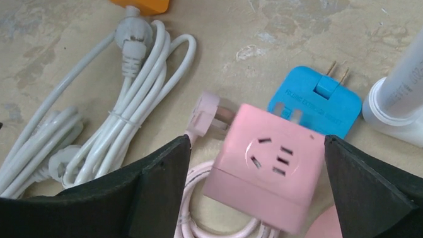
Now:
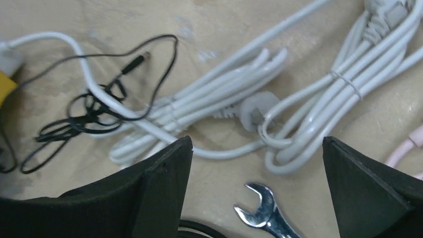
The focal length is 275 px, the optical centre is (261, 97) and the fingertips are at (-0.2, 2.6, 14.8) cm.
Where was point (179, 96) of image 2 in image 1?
out of view
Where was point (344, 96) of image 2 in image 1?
[115, 130]
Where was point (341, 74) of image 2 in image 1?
[114, 111]
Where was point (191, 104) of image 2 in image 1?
[5, 179]
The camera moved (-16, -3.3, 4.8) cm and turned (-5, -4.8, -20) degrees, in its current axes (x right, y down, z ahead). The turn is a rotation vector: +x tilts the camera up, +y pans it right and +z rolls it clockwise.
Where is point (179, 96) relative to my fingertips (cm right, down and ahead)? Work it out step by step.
In image 1: out of view, so can't triangulate
Depth ≈ 22.1 cm
Right of the camera = (x − centre x) × depth / focal length = (179 − 261) × 22.1 / 275 = -6.6 cm
Down from the camera = (y − centre y) × depth / focal length = (96 − 97) × 22.1 / 275 = -0.1 cm
From the fingertips = (right, down, depth) − fingertips = (-6.6, -0.1, 22.1) − (-0.2, 2.6, 14.8) = (-6.4, -2.7, 7.3) cm
Is that point where the fingertips would close? no
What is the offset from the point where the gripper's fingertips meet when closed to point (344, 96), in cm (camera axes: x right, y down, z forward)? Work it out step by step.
In image 1: (115, 130)
Lens distortion: small
With the camera's turn undone = (115, 130) rotated by (5, 4.8, 20) degrees = (145, 60)
Parallax in x = 145 − 344 = -199 px
Pixels from centre = 145 − 261 = -116 px
Depth = (focal length × move right − pixels from centre × move ahead) / parallax = (275 × (-16) − (-116) × 4.8) / (-199) = (-4400 − (-556.8)) / (-199) = -3843.2 / (-199) = 19.3 cm
Right of the camera = (x − centre x) × depth / focal length = (344 − 261) × 19.3 / 275 = 5.8 cm
Down from the camera = (y − centre y) × depth / focal length = (96 − 97) × 19.3 / 275 = -0.1 cm
From the fingertips = (right, down, depth) − fingertips = (5.8, -0.1, 19.3) − (-0.2, 2.6, 14.8) = (6.0, -2.7, 4.5) cm
Is that point where the fingertips would close? no
